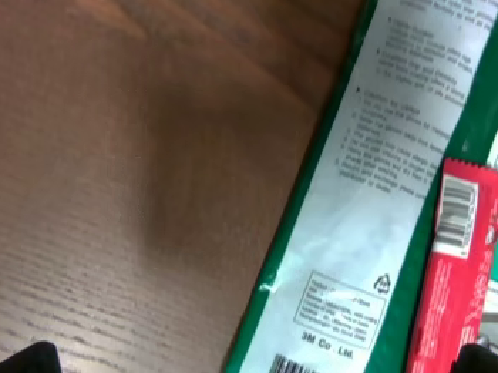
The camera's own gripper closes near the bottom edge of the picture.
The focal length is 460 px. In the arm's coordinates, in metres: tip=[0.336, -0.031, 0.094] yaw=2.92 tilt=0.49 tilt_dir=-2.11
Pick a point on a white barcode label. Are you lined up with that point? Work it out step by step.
White barcode label: at (458, 190)
Where the gripper would land: (211, 285)
Error right in the image ≈ 0.102 m
Error up in the image ≈ 0.042 m
Image right, in the arm's axes = (cos(yaw), sin(yaw)) = (cos(2.92), sin(2.92)) = (-0.976, 0.220)
Image up, in the arm's axes = (-sin(yaw), cos(yaw)) = (-0.220, -0.976)
Move = error right * image right + error up * image up = 0.102 * (-0.976, 0.220) + 0.042 * (-0.220, -0.976) = (-0.109, -0.019) m
Target = tip + move = (0.336, -0.031) + (-0.109, -0.019) = (0.227, -0.050) m
Distance to move = sqrt((-0.109)^2 + (-0.019)^2) = 0.111 m
Lined up (within 0.02 m)? 0.111 >= 0.02, so no
